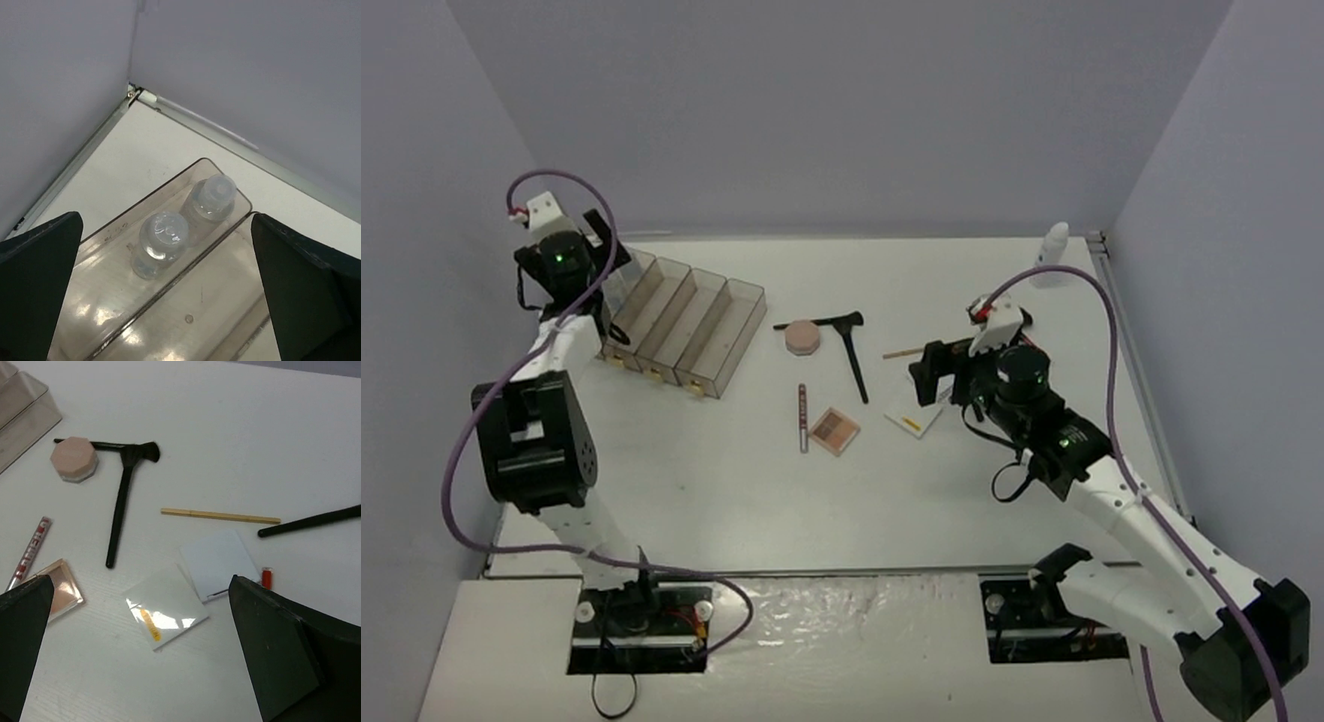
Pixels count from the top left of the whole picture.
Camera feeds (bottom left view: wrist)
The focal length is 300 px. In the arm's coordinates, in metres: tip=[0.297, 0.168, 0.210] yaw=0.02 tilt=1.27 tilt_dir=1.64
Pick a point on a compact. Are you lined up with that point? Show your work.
Compact: pixel (74, 459)
Spot straight below the gripper: (167, 631)
Gap right in the picture ≈ -0.125 m
Gap up in the picture ≈ 0.239 m
Picture right, in the arm's axes = (cos(yaw), sin(yaw)) = (cos(0.02), sin(0.02)) = (1.000, 0.020)
Picture up, in the arm's axes = (-sin(yaw), cos(yaw)) = (-0.020, 1.000)
Move = gap right * picture right + gap up * picture up = -0.125 * (1.000, 0.020) + 0.239 * (-0.020, 1.000) = (-0.130, 0.236) m
New position = tip + move = (0.297, 0.168) + (-0.130, 0.236) = (0.167, 0.404) m
Distance to move = sqrt((-0.130)^2 + 0.236^2) = 0.269 m
Lined up (within 0.02 m)? 0.269 >= 0.02, so no
